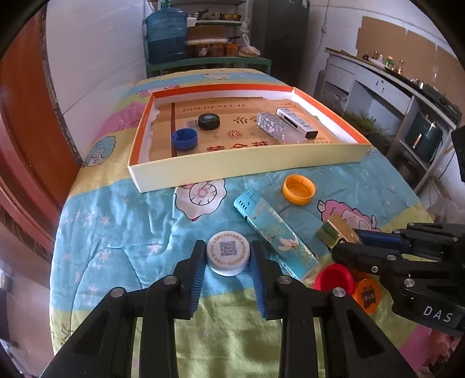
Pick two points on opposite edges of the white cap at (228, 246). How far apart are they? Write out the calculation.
Physical span ≈ 3.1 cm
Endpoints: (227, 230), (230, 276)
Span in the image = √((230 - 227)² + (276 - 230)²) = 46 px
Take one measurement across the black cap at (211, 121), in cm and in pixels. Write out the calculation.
Physical span ≈ 3.0 cm
Endpoints: (197, 121), (220, 121)
Span in the image = 220 - 197 = 23 px
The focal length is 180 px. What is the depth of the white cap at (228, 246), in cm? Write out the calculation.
Depth = focal length × physical span / span in the image = 180 × 3.1 / 46 = 12.1 cm
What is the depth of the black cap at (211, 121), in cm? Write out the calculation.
Depth = focal length × physical span / span in the image = 180 × 3.0 / 23 = 23.5 cm
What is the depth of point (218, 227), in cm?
13.7
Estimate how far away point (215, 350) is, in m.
0.081
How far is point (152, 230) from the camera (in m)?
0.133
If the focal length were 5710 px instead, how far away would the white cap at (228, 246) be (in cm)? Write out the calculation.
Depth = focal length × physical span / span in the image = 5710 × 3.1 / 46 = 384.8 cm
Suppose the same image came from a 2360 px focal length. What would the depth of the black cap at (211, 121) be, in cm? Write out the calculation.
Depth = focal length × physical span / span in the image = 2360 × 3.0 / 23 = 307.8 cm
